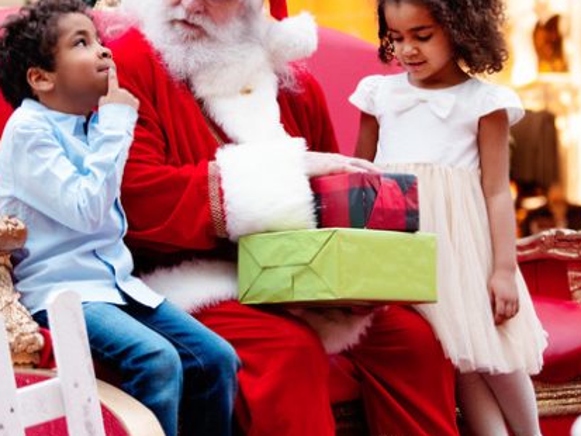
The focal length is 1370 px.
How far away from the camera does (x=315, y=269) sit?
264cm

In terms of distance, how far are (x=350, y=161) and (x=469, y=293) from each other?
388mm

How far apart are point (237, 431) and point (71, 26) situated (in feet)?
2.94

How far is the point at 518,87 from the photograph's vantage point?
867cm

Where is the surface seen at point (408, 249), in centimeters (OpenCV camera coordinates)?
(23, 6, 268)

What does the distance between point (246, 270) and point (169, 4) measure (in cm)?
79

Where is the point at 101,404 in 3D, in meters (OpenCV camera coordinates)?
(-0.33, 0.33, 2.39)

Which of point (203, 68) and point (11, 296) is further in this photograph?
point (203, 68)

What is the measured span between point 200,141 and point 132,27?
0.38 metres

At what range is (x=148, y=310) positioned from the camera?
2.78m

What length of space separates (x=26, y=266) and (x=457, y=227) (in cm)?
94

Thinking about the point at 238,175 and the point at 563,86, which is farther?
the point at 563,86

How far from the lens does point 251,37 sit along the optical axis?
3363 millimetres

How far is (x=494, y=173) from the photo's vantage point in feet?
10.2

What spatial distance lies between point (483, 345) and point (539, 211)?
5.15 m

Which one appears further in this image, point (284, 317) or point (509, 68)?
point (509, 68)

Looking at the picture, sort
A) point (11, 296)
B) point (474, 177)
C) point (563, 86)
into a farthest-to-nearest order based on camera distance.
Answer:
1. point (563, 86)
2. point (474, 177)
3. point (11, 296)

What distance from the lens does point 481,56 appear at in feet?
10.2

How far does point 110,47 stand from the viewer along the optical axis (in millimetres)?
3281

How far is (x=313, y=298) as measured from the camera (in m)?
2.63

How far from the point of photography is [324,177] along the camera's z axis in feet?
9.42

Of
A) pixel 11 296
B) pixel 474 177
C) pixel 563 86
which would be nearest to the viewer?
pixel 11 296

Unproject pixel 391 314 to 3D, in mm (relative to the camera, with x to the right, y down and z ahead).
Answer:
(218, 208, 2995)
